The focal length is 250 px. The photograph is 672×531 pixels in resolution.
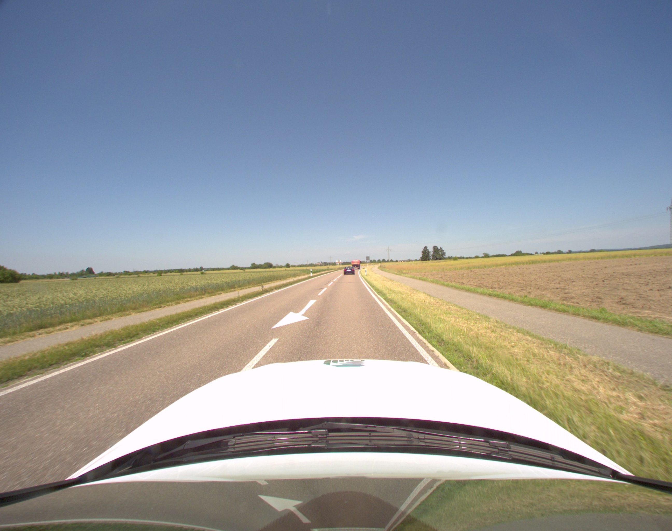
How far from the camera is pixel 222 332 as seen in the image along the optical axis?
5.82m

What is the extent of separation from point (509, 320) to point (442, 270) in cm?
4449

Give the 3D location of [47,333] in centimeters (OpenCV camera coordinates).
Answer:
(-1027, 240, 881)

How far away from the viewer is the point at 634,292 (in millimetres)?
12327

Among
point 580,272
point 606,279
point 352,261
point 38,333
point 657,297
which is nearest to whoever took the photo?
point 38,333

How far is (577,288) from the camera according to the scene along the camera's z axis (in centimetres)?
1480

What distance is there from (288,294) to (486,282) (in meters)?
17.1

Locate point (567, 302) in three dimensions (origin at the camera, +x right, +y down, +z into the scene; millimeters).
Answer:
(10000, 1653, 11064)

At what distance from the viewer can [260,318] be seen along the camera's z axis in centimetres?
728

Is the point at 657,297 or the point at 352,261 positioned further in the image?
the point at 352,261

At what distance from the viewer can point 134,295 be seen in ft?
45.7

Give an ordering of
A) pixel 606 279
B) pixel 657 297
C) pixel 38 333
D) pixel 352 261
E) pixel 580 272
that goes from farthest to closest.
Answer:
1. pixel 352 261
2. pixel 580 272
3. pixel 606 279
4. pixel 657 297
5. pixel 38 333

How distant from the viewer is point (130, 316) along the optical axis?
11873 mm

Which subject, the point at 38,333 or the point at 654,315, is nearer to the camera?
the point at 654,315

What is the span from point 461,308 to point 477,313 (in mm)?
772

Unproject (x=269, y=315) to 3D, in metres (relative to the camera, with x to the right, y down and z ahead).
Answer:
(-2.16, 1.56, 7.65)

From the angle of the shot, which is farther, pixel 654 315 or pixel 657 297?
pixel 657 297

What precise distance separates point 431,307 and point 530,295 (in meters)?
8.32

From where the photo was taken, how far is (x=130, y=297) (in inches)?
534

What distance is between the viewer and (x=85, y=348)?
15.6ft

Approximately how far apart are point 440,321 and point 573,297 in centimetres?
1030

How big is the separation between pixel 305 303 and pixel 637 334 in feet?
31.1

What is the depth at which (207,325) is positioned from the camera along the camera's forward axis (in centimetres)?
660
